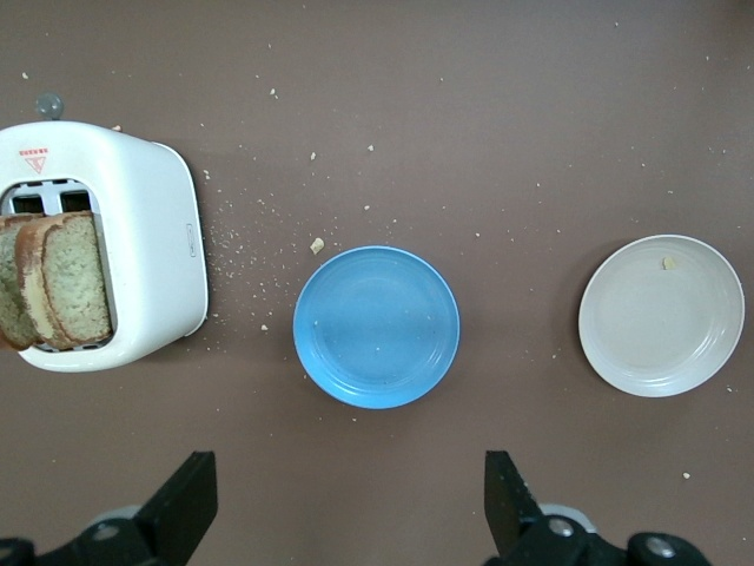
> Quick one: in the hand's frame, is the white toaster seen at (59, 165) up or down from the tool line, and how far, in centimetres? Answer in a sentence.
For the arm to point straight at the white toaster seen at (59, 165), its up/down shift in the tool frame is 14.6 cm up.
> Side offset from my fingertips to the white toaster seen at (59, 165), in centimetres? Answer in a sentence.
Taken left-right from the claw, the white toaster seen at (59, 165) is located 26.3 cm to the left.
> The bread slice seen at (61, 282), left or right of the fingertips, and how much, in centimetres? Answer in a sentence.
The left/right gap between the gripper fingers and the bread slice seen at (61, 282) measures 24.2 cm to the left.
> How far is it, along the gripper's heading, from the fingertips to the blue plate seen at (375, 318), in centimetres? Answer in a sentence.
The gripper's remaining advance to be level with the blue plate seen at (375, 318) is 39.6 cm.
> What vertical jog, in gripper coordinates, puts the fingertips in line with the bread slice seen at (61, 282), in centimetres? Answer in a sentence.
For the arm to point straight at the bread slice seen at (61, 282), its up/down shift in the end effector's frame is 5.0 cm up.
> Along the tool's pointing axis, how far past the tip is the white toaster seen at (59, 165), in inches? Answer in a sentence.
Along the gripper's pointing direction, the white toaster seen at (59, 165) lies ahead of the fingertips by 9.2 in.
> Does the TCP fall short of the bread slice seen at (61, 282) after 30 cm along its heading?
no
